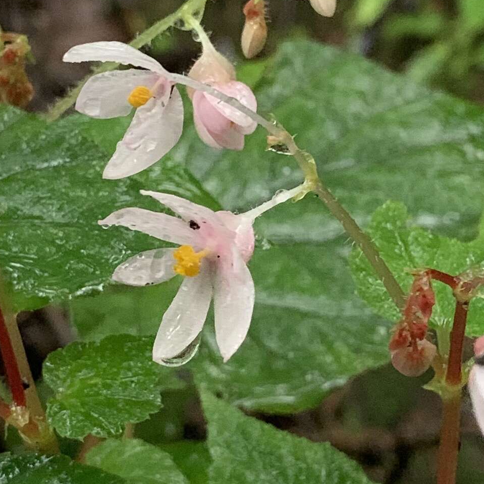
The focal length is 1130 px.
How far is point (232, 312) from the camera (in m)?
0.154
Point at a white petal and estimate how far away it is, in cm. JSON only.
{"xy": [232, 304], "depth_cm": 15.4}
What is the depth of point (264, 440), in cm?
18.3
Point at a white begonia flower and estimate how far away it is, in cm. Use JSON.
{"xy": [199, 269], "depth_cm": 15.7}
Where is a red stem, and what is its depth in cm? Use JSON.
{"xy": [448, 452], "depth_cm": 16.6}
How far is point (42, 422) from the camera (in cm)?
16.6
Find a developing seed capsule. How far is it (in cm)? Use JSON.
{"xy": [254, 29], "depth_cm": 17.8}
